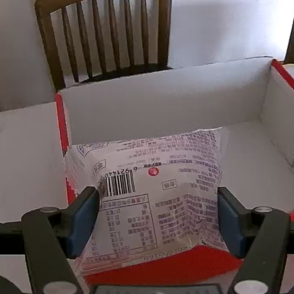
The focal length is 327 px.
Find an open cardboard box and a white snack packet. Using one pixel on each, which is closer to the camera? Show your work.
Open cardboard box: pixel (172, 96), depth ≈ 39.5 cm
White snack packet: pixel (154, 186), depth ≈ 13.5 cm
Compare the depths: 13.5 < 39.5
Answer: white snack packet
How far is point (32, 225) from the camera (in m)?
0.088
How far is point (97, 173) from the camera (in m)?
0.143
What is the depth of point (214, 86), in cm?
40.5
